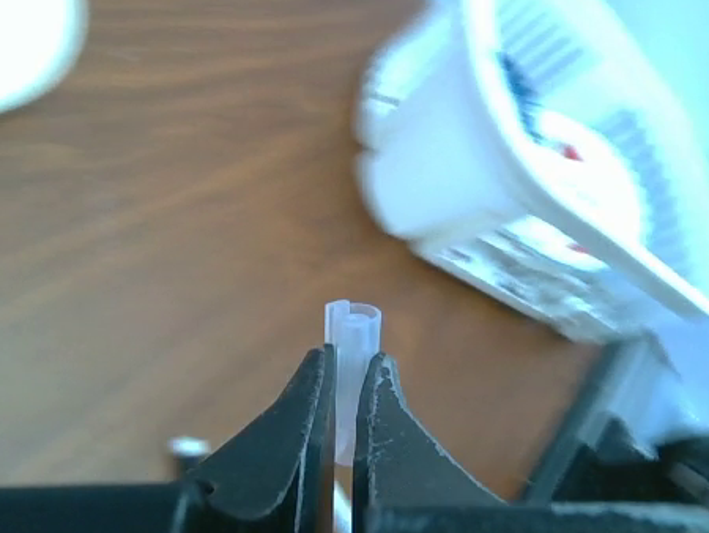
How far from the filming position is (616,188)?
0.659 metres

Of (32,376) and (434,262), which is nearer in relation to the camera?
(32,376)

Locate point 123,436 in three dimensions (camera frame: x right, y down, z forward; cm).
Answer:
(-12.0, 8.8, 32.4)

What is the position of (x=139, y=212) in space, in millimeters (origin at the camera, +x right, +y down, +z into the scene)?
(-129, -33, 377)

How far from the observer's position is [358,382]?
138 millimetres

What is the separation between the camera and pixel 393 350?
47.6 cm

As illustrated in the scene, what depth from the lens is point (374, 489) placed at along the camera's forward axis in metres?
0.071

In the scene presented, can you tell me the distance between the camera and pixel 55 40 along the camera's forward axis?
1.213 feet

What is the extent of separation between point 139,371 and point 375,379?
25.6 cm

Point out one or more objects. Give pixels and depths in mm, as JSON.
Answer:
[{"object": "tiny pale purple pen cap", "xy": [353, 328], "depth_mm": 141}]

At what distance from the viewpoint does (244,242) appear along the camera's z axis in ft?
1.378

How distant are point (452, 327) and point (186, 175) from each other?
0.258 metres

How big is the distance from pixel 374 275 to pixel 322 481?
1.322ft

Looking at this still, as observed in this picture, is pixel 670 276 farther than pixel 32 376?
Yes

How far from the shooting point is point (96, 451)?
0.312 meters

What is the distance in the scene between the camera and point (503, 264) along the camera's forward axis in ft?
1.730

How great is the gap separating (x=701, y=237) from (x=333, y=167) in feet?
1.397

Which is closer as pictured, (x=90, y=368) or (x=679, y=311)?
(x=90, y=368)
